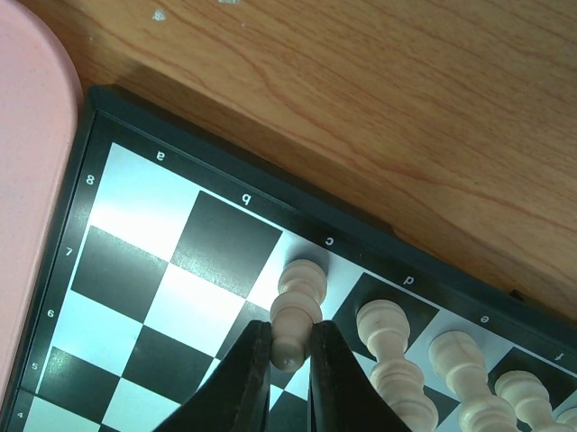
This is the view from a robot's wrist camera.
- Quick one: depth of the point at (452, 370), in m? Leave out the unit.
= 0.119
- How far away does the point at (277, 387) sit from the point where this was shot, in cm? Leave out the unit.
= 14.5
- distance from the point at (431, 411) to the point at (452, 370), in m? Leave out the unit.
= 0.038
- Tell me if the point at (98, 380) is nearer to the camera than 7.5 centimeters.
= Nope
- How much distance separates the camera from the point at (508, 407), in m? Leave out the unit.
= 0.100
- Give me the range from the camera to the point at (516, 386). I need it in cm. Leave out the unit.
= 12.6
